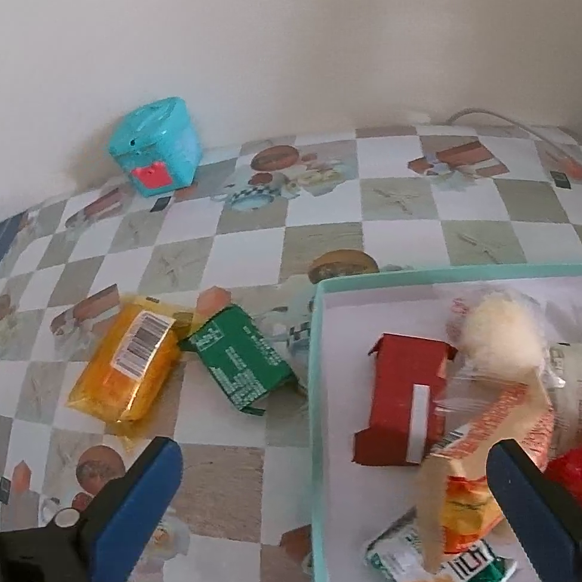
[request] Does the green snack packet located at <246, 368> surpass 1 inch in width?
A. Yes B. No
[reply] A
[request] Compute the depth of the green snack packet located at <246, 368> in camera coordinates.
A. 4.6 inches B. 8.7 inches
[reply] B
